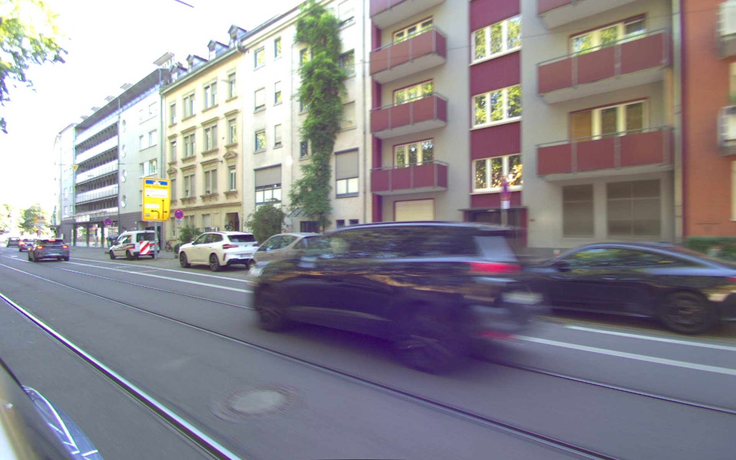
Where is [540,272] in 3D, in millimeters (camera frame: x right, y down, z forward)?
(1585, 378, 3408)

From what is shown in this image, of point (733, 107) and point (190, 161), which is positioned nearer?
point (733, 107)

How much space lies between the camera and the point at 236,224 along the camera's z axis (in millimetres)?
29116

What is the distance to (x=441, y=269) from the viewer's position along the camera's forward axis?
400cm

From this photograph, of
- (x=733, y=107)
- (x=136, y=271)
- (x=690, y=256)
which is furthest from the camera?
(x=136, y=271)

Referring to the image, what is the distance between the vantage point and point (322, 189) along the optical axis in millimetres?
20710

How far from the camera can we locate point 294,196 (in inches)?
806

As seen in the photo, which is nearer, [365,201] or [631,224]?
[631,224]

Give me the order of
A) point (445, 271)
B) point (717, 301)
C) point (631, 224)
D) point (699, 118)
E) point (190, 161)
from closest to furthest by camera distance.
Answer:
1. point (445, 271)
2. point (717, 301)
3. point (699, 118)
4. point (631, 224)
5. point (190, 161)

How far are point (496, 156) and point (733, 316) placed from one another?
11093 mm

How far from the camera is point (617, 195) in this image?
1292cm

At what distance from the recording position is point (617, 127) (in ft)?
43.2

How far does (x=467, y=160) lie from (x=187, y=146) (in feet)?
85.8

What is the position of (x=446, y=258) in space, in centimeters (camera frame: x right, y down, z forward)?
(85, 29, 384)

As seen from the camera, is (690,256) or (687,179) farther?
(687,179)

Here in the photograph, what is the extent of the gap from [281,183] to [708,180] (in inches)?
789

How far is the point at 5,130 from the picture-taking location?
29.1m

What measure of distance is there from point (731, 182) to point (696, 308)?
7.41m

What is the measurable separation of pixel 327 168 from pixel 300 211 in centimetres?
304

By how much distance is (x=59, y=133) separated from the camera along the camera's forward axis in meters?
61.2

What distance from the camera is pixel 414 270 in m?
4.27

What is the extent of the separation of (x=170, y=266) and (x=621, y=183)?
19317 mm

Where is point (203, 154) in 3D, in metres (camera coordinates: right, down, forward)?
(-12.82, -5.83, 30.86)
